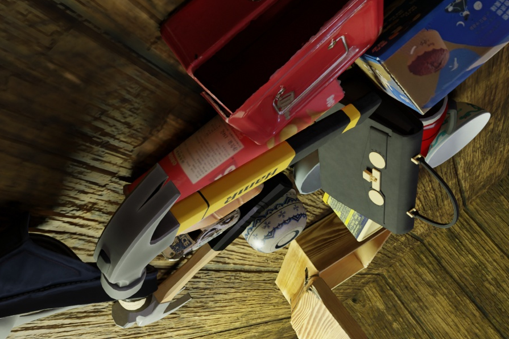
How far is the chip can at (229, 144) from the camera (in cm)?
53.0
